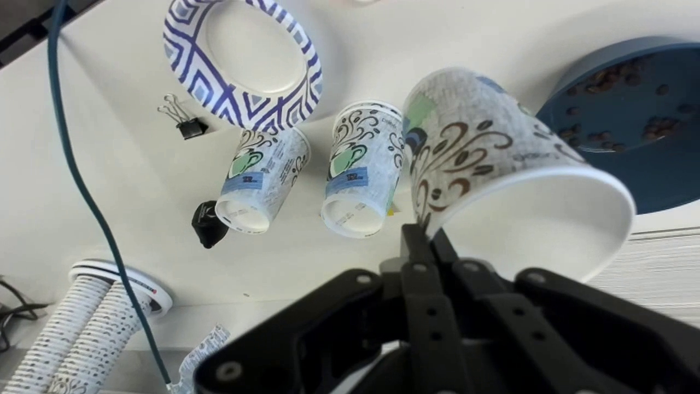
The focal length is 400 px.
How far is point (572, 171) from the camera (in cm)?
14.1
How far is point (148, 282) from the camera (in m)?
0.918
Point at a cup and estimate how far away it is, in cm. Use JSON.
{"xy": [273, 155], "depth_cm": 44.4}
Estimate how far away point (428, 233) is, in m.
0.154
